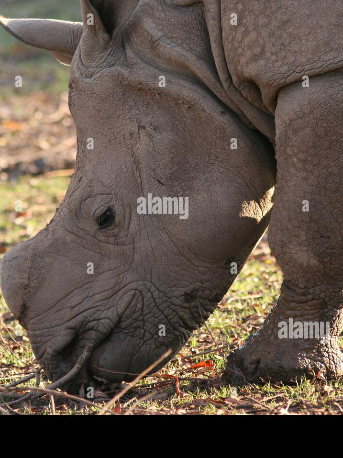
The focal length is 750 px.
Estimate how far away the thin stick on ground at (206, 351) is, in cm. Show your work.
Edge pixels: (179, 358), (240, 342)
Real size ~ 41.1 cm
Apparent size = sqrt((240 - 179)**2 + (358 - 342)**2) = 63 px
Depth = focal length * real size / apparent size = 750 * 41.1 / 63 = 489.3 cm
